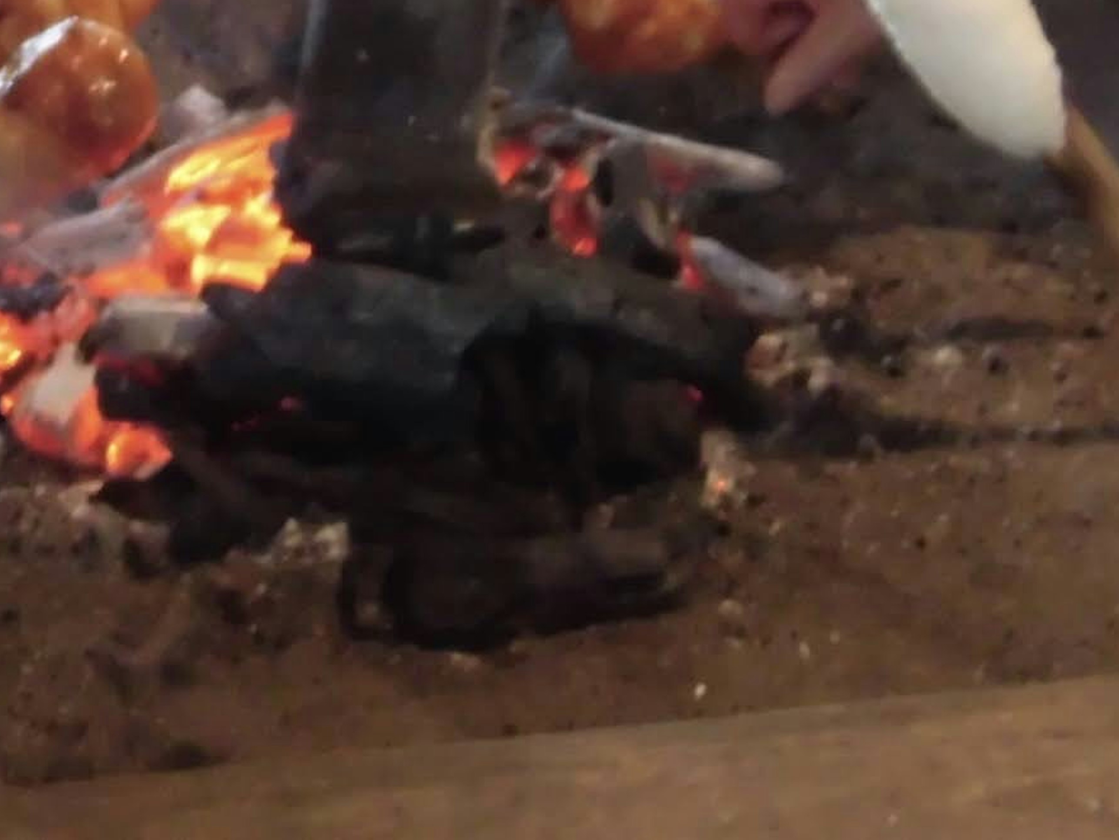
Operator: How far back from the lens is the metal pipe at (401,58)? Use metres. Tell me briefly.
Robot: 1.21 m, roughly.
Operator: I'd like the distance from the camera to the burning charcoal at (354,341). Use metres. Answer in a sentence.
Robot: Its depth is about 1.20 m.
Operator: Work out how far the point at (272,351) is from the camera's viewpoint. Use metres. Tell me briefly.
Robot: Close to 1.20 m.
